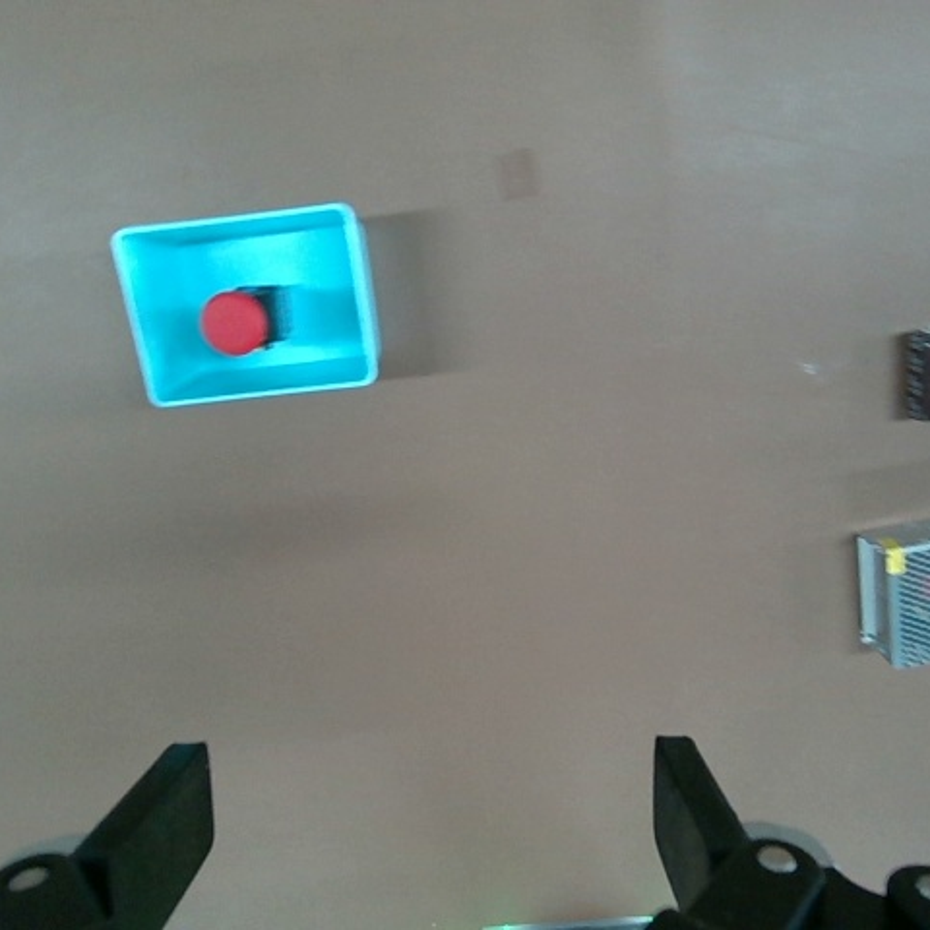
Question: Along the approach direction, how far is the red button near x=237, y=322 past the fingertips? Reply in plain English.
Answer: Roughly 29.3 centimetres ahead of the tips.

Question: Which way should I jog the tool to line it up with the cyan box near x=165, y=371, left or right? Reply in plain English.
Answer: I'm going with left.

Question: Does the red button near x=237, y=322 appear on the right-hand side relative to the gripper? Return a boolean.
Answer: false

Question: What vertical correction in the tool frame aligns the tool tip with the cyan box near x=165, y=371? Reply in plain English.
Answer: Move the gripper 10.0 centimetres up.

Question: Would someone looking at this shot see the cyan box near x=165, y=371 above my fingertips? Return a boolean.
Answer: True.

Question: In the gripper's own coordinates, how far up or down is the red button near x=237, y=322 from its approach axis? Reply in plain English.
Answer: Move the gripper 12.7 centimetres up.

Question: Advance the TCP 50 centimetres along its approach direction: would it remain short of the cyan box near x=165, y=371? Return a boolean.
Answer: false

